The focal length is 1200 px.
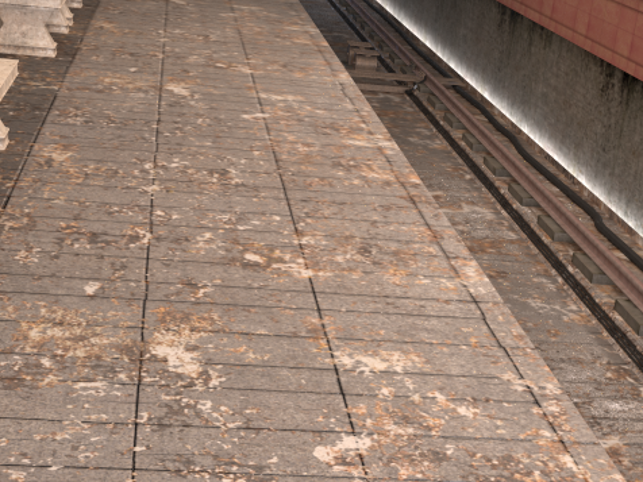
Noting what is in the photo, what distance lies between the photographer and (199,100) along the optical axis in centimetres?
907

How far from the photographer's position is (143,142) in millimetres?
7714

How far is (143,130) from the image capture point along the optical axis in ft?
26.3

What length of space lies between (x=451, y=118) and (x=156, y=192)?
7825 millimetres

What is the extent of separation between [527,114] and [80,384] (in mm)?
10289

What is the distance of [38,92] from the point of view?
8750 mm

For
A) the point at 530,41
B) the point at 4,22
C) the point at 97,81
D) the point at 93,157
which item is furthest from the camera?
the point at 530,41

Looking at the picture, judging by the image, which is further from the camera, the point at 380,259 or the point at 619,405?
the point at 619,405

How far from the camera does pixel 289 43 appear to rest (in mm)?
12029

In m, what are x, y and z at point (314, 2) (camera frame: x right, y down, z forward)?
(-0.15, -4.86, 24.38)

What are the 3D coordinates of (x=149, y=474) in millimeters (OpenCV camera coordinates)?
(-545, 739, 3794)

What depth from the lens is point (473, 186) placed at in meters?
12.0

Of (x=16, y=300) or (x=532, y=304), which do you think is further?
(x=532, y=304)

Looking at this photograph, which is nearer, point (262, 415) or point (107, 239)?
point (262, 415)

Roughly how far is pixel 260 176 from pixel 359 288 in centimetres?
185

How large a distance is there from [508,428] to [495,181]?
7638 mm

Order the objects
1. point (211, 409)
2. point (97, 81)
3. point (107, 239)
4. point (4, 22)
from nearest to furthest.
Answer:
point (211, 409) → point (107, 239) → point (97, 81) → point (4, 22)

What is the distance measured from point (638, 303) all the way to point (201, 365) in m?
4.79

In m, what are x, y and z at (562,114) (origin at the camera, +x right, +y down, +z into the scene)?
(2.56, -1.35, 12.68)

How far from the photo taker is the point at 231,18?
13259 mm

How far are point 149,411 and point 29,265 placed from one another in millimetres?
1495

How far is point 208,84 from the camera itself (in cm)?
969

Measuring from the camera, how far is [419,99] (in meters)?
15.5
